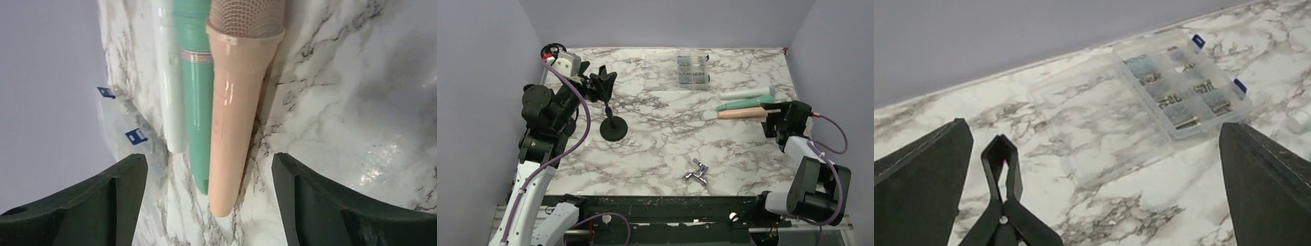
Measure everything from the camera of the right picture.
1. What's the lateral misalignment of the black clip stand near column 1005, row 233 relative to the jaws? (Unit: mm) Just the number. Count right as positive.
-46
2. Find the distance between the black clip stand near column 1005, row 233 and the camera. (Unit: mm) Just the number.
219
